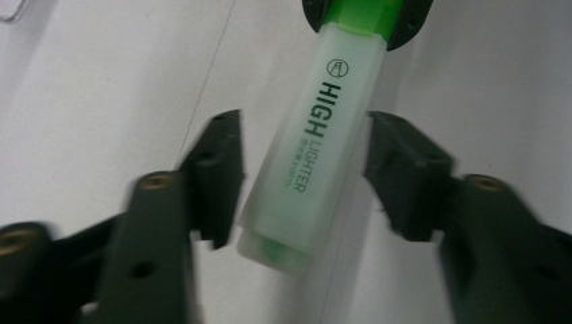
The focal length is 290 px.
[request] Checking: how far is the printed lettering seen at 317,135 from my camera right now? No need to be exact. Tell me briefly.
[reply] Measured from the camera, the printed lettering seen at 317,135 is 9 cm away.
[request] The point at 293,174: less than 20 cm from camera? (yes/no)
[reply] yes
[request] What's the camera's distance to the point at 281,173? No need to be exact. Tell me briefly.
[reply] Along the camera's viewing axis, the point at 281,173 is 9 cm out.
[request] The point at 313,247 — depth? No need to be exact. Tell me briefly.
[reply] The range from the camera to the point at 313,247 is 9 cm.
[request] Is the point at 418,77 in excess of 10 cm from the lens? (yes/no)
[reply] yes
